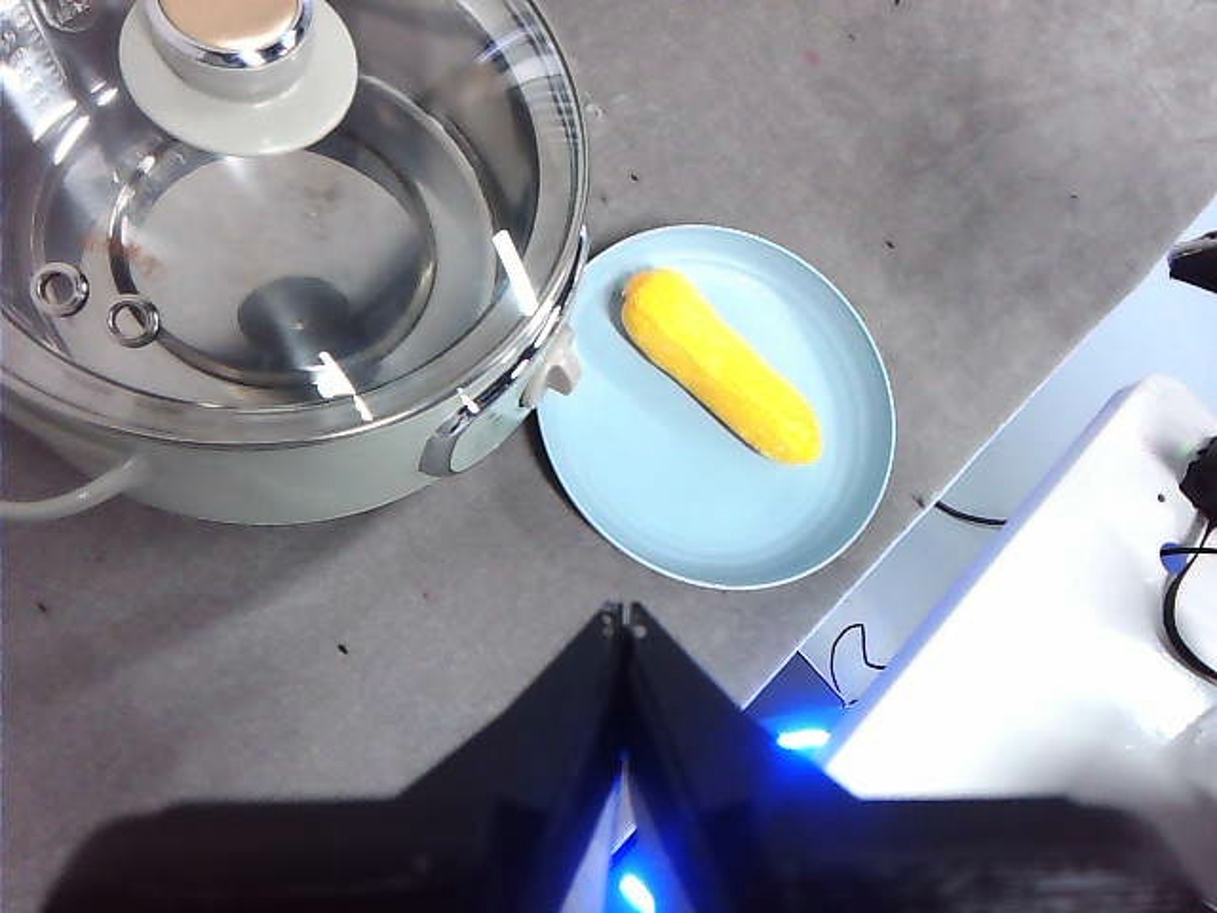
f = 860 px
Seen from the wrist camera, is moving the corn toward the lid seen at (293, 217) a move to the right or to the left? -> Left.
Is the corn too wide for fingers limited to a 0.82 inches opening? Return a boolean. -> True
To get the lid onto the shallow light-blue plate seen at (674, 489), is the required image direction down or up? -> Down.
